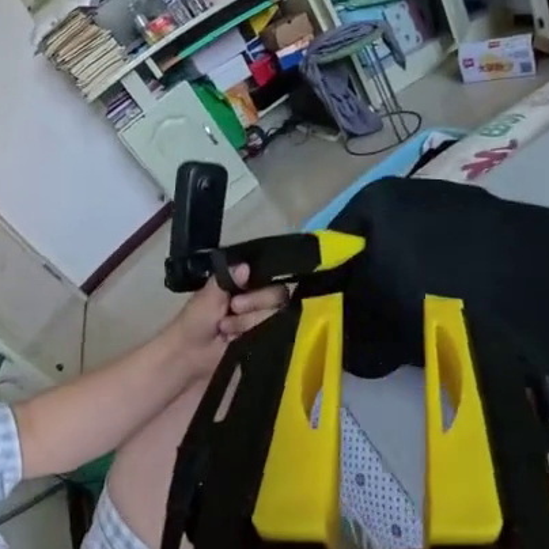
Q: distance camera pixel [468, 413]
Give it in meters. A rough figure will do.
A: Depth: 0.07 meters.
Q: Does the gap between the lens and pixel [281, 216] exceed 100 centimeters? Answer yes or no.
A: Yes.
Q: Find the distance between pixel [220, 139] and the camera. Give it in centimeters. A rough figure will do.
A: Looks like 221 centimeters.
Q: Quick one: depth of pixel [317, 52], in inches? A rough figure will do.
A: Approximately 65 inches.
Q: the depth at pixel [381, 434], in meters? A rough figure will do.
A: I'd estimate 0.30 meters.
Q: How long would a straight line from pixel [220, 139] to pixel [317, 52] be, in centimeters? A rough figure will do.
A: Just about 77 centimeters.
